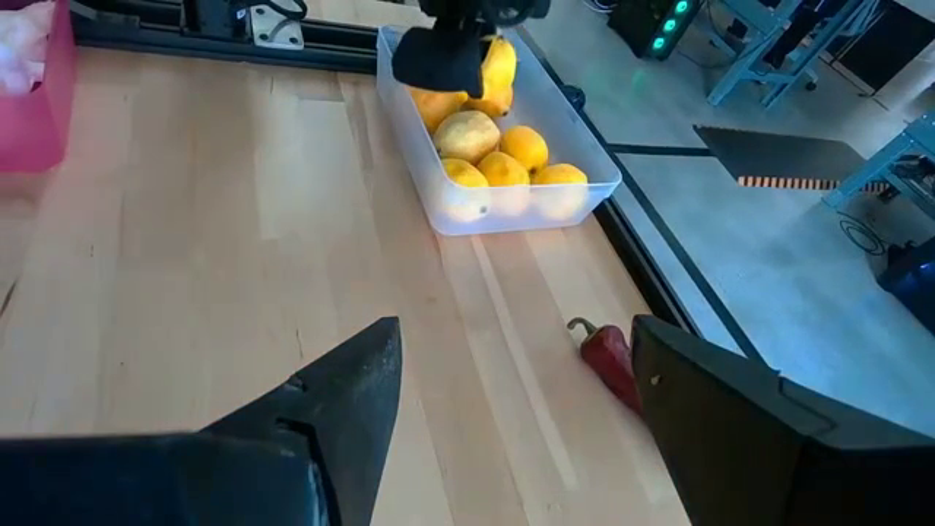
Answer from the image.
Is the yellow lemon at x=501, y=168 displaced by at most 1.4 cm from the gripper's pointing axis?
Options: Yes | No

No

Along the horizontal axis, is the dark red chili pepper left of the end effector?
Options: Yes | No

No

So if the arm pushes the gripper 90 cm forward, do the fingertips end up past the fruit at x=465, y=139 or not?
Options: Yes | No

Yes

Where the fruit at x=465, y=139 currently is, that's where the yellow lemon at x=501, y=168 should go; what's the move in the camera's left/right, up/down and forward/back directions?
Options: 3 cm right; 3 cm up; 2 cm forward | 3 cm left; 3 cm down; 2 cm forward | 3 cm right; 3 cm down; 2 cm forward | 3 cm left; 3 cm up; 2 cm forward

3 cm left; 3 cm up; 2 cm forward

